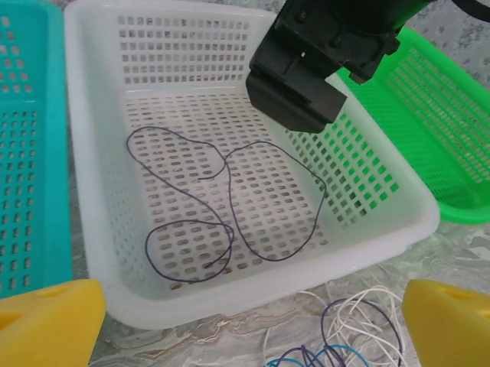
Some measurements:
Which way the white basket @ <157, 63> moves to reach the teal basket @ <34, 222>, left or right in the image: left.
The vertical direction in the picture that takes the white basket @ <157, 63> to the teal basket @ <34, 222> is down.
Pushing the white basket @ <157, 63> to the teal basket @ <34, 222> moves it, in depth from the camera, closer
